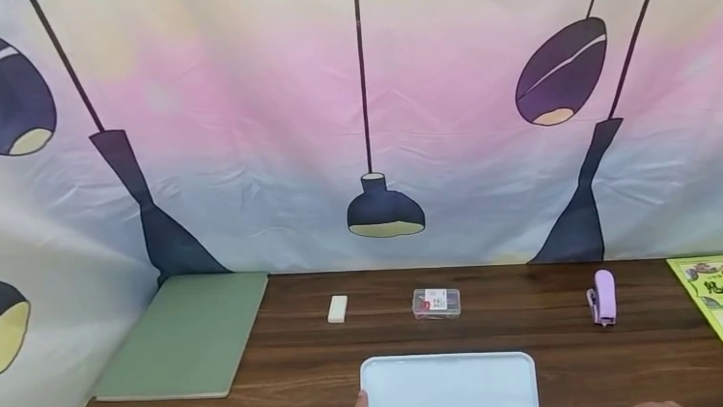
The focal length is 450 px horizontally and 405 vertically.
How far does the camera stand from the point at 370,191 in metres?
0.61

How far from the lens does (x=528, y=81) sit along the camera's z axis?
0.49 metres

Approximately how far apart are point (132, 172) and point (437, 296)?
0.45 meters

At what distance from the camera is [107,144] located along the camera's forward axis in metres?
0.58

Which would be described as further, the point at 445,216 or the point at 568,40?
the point at 445,216

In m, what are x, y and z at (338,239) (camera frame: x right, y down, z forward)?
(-0.034, 0.062, 0.697)

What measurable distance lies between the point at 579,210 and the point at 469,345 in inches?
10.95

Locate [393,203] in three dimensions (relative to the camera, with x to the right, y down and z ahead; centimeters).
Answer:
(4.5, 0.1, 62.4)

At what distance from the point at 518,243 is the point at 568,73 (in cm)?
30.8

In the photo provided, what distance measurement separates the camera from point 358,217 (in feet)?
2.12

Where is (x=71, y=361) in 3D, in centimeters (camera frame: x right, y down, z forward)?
(-35.0, 21.3, 56.0)

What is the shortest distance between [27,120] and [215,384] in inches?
15.67

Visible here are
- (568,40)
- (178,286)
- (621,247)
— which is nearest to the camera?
(568,40)

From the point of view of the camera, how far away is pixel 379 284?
2.409 feet

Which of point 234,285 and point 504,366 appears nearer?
point 504,366

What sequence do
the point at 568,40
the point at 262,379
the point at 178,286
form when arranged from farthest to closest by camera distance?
the point at 178,286
the point at 262,379
the point at 568,40

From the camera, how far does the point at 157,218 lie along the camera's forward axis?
672mm

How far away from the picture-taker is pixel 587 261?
2.426ft

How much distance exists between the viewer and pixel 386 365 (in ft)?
1.69

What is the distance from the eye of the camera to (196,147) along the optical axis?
23.78 inches

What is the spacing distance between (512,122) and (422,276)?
1.081 ft

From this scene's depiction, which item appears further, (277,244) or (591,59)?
(277,244)

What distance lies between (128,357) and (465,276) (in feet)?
1.69
